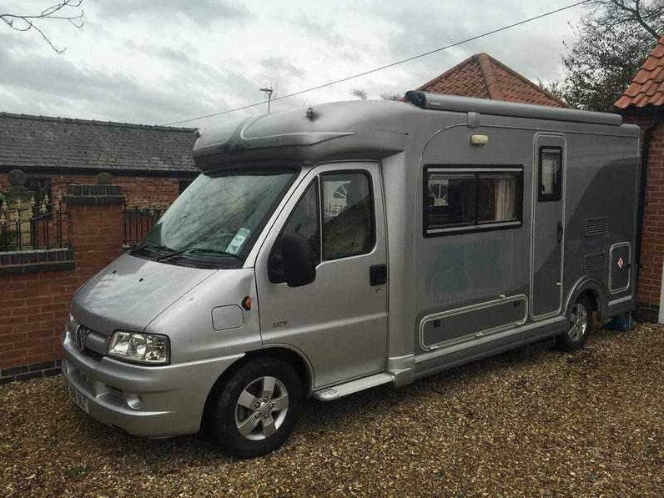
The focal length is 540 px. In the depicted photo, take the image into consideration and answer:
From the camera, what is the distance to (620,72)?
74.0ft

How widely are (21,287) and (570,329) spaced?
20.4 feet

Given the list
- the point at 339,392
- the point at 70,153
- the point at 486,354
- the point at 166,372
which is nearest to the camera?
the point at 166,372

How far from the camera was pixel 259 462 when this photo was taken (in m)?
3.92

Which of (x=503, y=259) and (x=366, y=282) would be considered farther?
(x=503, y=259)

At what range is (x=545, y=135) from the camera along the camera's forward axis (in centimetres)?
573

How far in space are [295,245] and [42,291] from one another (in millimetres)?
3396

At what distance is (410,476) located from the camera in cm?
382

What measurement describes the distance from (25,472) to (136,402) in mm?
1089

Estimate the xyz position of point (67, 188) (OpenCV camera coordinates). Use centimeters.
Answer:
(-291, -66, 593)

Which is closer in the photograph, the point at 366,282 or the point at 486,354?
the point at 366,282

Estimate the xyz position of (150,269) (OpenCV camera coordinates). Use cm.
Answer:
(-139, 15, 411)

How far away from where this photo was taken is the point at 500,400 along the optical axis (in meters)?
5.16

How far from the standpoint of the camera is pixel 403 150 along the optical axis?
454 centimetres

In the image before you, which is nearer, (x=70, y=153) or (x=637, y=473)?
(x=637, y=473)

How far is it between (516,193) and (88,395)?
14.1ft

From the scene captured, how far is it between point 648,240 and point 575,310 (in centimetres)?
233

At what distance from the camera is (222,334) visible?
3.70m

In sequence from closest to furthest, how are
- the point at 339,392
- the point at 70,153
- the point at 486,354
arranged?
the point at 339,392 → the point at 486,354 → the point at 70,153

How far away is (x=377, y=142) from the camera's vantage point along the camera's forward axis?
437cm

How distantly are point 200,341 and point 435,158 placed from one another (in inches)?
101

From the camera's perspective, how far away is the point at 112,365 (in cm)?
366

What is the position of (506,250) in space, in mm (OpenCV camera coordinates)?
(1766, 16, 5437)
